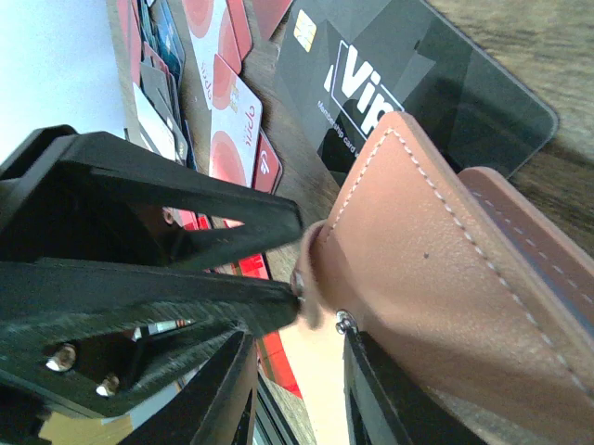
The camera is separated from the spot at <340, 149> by 110 mm.
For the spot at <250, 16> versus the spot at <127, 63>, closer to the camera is the spot at <250, 16>.
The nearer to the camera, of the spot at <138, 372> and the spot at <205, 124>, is the spot at <138, 372>.
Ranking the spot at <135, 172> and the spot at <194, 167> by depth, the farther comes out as the spot at <194, 167>.
